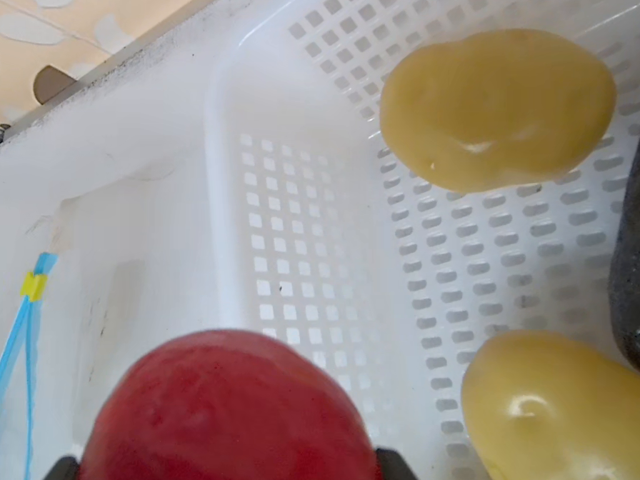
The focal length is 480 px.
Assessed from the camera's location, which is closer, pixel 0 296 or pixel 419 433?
pixel 419 433

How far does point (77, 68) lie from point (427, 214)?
19.40 inches

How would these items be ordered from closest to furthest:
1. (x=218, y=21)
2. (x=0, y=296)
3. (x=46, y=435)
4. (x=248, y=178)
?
(x=248, y=178) < (x=218, y=21) < (x=46, y=435) < (x=0, y=296)

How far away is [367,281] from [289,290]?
0.179ft

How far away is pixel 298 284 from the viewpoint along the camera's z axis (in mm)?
230

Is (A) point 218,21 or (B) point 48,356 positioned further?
(B) point 48,356

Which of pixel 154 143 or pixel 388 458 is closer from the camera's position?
pixel 388 458

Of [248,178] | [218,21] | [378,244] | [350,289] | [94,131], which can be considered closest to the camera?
[248,178]

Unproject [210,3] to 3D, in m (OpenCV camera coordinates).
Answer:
(-0.108, -0.219, 0.449)

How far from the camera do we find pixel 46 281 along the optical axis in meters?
0.499

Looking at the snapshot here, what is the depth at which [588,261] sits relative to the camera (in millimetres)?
241

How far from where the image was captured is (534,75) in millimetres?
211

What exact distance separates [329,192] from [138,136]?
0.271 metres

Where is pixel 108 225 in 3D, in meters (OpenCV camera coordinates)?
(-0.212, -0.014, 0.453)

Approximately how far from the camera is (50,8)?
1.474 ft

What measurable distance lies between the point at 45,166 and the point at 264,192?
0.453m

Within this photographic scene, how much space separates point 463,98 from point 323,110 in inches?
3.05

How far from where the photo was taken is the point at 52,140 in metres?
0.549

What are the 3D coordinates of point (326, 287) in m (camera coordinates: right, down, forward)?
(0.001, 0.021, 0.241)

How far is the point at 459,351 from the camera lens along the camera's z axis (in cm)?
26.1

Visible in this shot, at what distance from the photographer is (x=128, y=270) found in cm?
42.3

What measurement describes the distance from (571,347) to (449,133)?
0.092 m

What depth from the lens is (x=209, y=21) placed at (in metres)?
0.416
